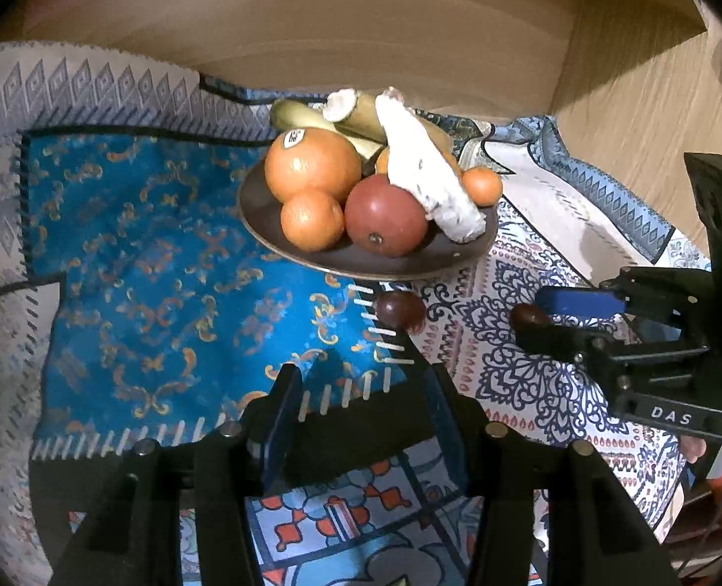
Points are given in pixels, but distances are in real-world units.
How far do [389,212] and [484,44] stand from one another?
0.317 metres

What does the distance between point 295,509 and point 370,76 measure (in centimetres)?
36.9

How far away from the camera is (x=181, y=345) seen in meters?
0.138

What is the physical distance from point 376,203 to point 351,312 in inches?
2.35

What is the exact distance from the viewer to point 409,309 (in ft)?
0.512

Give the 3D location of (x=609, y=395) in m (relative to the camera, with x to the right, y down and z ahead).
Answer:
(0.104, 0.043, 0.090)

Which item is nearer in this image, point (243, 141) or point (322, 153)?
point (322, 153)

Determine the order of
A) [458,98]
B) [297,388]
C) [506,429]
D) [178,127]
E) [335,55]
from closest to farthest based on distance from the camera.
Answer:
[506,429] < [297,388] < [178,127] < [335,55] < [458,98]

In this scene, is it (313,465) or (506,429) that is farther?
(313,465)

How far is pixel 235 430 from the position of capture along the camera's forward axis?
0.074 m

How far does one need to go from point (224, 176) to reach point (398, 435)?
241 millimetres

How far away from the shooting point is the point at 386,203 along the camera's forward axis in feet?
0.511

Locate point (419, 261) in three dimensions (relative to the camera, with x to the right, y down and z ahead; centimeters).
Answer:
(3.4, -1.8, 17.7)

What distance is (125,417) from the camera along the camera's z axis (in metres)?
0.103

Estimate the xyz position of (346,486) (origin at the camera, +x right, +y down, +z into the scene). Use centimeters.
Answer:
(-0.6, 7.7, 10.4)

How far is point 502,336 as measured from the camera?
0.530 feet

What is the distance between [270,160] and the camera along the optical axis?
170 millimetres

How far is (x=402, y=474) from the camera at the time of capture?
0.358 feet

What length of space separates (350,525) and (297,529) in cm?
2.1

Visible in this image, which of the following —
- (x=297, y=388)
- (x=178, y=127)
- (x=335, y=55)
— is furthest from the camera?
(x=335, y=55)

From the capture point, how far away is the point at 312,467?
10.8 centimetres

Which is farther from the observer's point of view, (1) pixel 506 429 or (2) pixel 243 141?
(2) pixel 243 141

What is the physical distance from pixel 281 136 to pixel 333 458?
0.610 ft
